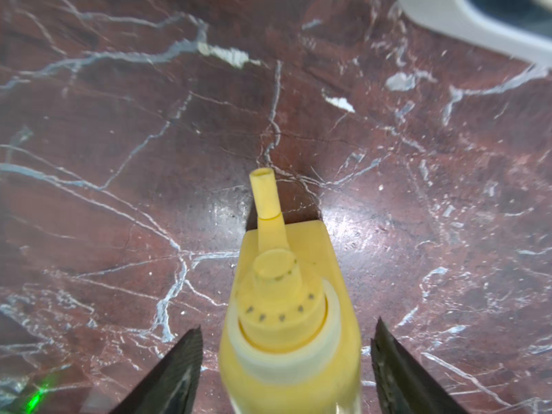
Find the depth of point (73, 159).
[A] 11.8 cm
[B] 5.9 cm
[A]
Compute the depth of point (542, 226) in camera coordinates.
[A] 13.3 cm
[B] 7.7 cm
[A]
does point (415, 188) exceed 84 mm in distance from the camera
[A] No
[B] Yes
[B]
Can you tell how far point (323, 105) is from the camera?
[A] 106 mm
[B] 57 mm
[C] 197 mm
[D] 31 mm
[A]
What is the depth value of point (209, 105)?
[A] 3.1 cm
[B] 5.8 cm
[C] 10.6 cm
[C]
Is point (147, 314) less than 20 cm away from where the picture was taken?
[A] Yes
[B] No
[A]
